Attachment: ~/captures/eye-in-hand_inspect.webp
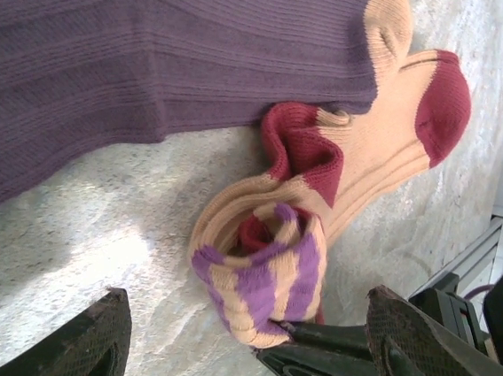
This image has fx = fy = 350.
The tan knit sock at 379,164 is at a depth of 212 millimeters.
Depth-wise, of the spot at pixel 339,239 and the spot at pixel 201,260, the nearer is the spot at pixel 201,260.
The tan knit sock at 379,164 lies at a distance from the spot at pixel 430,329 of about 155 millimeters.
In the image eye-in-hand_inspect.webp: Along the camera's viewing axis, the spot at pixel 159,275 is 134 millimeters out.
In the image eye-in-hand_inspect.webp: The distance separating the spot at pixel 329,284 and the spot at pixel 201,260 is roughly 130 millimeters.
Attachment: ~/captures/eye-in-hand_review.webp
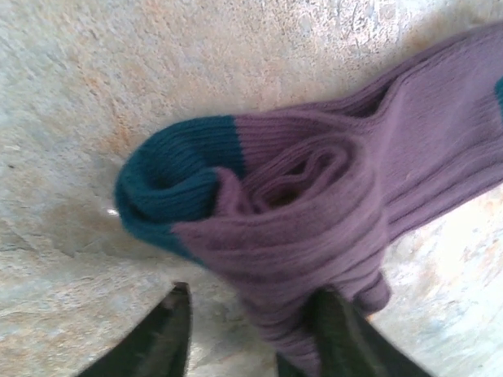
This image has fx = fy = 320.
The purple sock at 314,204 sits 81 millimeters from the camera.
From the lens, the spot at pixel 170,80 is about 80 millimeters away.
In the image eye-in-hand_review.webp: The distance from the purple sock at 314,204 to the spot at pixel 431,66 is 65 millimeters.
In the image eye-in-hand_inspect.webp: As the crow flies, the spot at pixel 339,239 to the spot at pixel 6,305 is 175 millimeters.
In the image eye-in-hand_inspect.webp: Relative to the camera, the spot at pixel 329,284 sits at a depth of 224 millimeters.
